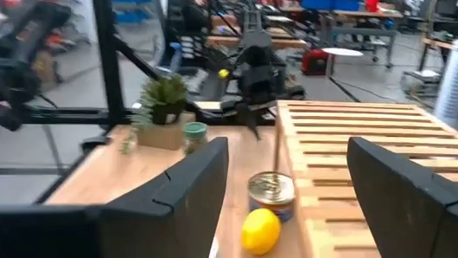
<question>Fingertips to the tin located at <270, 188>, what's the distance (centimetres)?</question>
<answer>37.1 centimetres.</answer>
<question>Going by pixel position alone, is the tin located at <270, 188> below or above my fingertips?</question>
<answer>Below.</answer>
